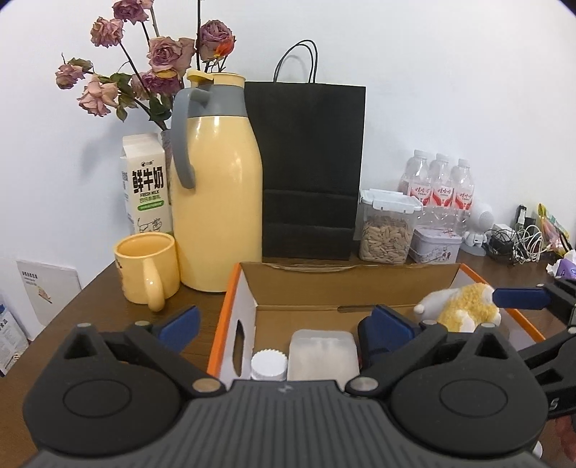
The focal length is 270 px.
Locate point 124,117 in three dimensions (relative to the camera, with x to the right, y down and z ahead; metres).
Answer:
(-0.284, -0.215, 0.372)

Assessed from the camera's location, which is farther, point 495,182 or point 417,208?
point 495,182

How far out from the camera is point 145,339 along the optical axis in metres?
0.08

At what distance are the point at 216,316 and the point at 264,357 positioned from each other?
0.11 meters

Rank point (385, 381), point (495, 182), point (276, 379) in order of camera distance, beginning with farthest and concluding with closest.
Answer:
1. point (495, 182)
2. point (276, 379)
3. point (385, 381)

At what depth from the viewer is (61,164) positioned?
1.832 ft

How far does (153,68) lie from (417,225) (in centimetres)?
57.9

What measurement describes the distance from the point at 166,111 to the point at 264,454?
51.5 cm

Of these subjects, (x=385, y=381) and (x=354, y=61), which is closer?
(x=385, y=381)

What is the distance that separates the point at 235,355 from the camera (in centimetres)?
21.5

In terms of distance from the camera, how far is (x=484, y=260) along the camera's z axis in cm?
52.9

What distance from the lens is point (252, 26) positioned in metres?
0.45

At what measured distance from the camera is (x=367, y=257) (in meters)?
0.51

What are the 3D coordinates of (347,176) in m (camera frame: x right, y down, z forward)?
(0.108, -0.113, 0.459)

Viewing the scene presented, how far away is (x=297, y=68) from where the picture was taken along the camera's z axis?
487 millimetres

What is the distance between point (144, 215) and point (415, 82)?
0.63 metres

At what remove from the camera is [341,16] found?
0.43 m

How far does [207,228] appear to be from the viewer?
0.35 meters

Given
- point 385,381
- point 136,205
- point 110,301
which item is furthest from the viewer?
point 136,205

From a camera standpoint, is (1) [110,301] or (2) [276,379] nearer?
(2) [276,379]

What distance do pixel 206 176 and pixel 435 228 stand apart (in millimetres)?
477

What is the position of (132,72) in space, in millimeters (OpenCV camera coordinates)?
(-367, -400, 472)

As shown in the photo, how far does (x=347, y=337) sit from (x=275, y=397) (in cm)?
20.8
